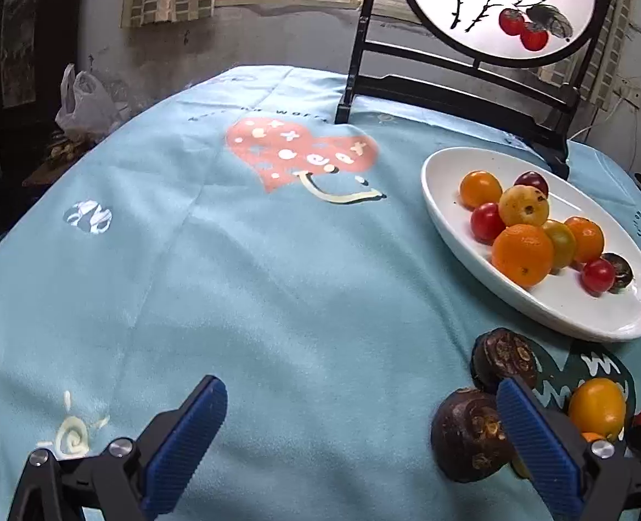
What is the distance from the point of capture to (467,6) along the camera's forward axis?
342mm

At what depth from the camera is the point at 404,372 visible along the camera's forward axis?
166mm

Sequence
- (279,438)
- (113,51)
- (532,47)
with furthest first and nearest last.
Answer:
(113,51), (532,47), (279,438)

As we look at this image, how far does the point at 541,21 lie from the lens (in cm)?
30.6

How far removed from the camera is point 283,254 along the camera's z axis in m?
0.217

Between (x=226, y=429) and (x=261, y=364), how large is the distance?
0.037 meters

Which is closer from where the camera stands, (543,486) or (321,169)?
(543,486)

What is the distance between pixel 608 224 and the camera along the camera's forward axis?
0.895 feet

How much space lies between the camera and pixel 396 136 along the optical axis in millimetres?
373

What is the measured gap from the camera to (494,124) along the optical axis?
1.446 feet

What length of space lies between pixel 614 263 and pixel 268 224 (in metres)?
0.300

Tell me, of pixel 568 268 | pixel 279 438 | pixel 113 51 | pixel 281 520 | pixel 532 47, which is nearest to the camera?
pixel 281 520

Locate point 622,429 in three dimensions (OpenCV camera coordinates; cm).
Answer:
(19.8, 11.1, 13.4)

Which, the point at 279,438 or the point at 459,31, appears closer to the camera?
the point at 279,438

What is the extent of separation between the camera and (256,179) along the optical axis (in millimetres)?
274

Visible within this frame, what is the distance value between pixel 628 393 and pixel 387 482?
0.193 m

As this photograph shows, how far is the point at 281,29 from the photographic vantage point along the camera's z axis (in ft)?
2.975

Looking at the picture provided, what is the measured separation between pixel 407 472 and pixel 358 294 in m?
0.106

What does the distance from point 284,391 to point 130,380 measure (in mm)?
81

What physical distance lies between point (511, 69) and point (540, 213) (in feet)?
3.267

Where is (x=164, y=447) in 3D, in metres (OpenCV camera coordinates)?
(-0.041, 0.046, 0.070)

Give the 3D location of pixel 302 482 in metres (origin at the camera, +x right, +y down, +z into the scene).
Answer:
(-0.010, 0.093, 0.121)
